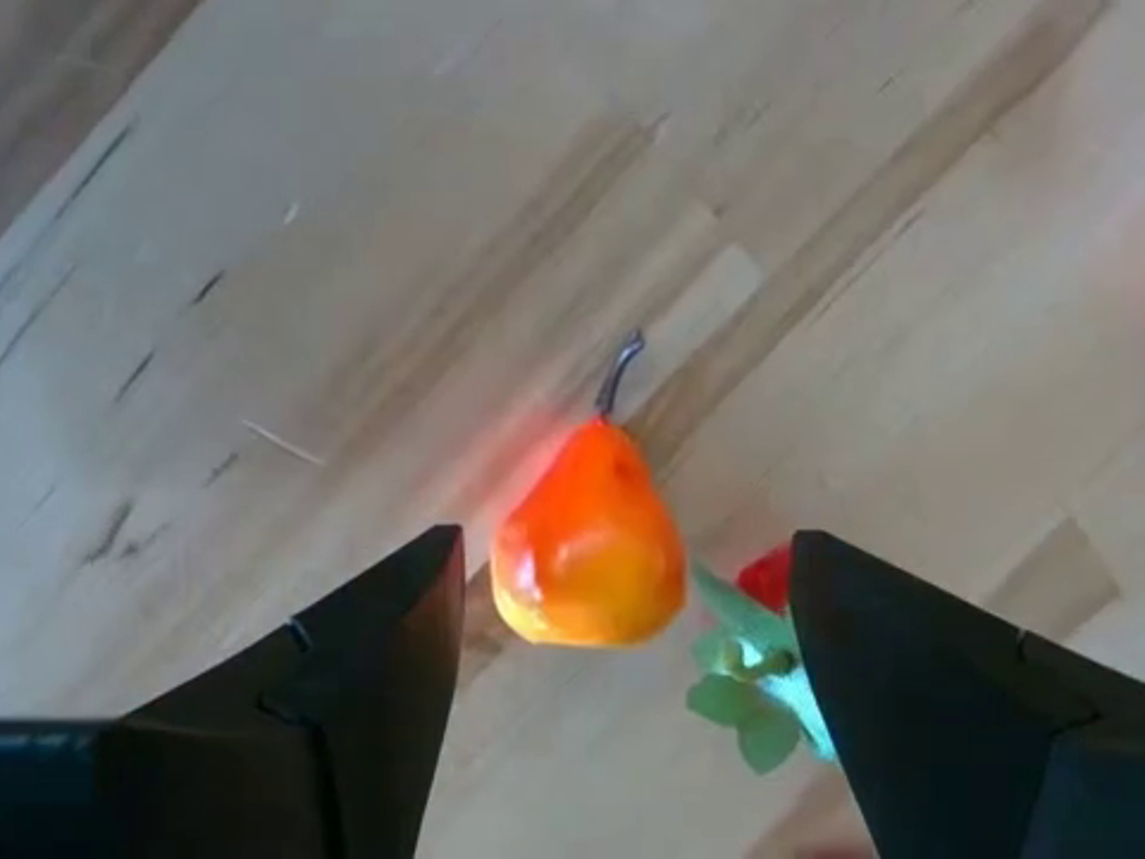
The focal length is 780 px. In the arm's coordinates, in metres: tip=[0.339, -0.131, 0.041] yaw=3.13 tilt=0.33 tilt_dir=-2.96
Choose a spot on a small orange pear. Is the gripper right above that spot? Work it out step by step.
Small orange pear: at (588, 547)
Spot straight below the gripper: (624, 570)
Error right in the image ≈ -0.005 m
Error up in the image ≈ 0.003 m
Image right, in the arm's axes = (cos(yaw), sin(yaw)) = (cos(3.13), sin(3.13)) = (-1.000, 0.012)
Image up, in the arm's axes = (-sin(yaw), cos(yaw)) = (-0.012, -1.000)
Move = error right × image right + error up × image up = -0.005 × (-1.000, 0.012) + 0.003 × (-0.012, -1.000) = (0.005, -0.003) m
New position = tip + move = (0.339, -0.131) + (0.005, -0.003) = (0.344, -0.134) m
Distance to move = √(0.005² + (-0.003)²) = 0.006 m
Lined up (within 0.02 m)? 0.006 < 0.02, so yes
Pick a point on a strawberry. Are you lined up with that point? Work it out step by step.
Strawberry: at (757, 626)
Spot straight below the gripper: (624, 570)
Error right in the image ≈ 0.032 m
Error up in the image ≈ -0.024 m
Image right, in the arm's axes = (cos(yaw), sin(yaw)) = (cos(3.13), sin(3.13)) = (-1.000, 0.012)
Image up, in the arm's axes = (-sin(yaw), cos(yaw)) = (-0.012, -1.000)
Move = error right × image right + error up × image up = 0.032 × (-1.000, 0.012) + (-0.024) × (-0.012, -1.000) = (-0.032, 0.024) m
New position = tip + move = (0.339, -0.131) + (-0.032, 0.024) = (0.307, -0.107) m
Distance to move = √((-0.032)² + 0.024²) = 0.040 m
Lined up (within 0.02 m)? 0.040 ≥ 0.02, so no
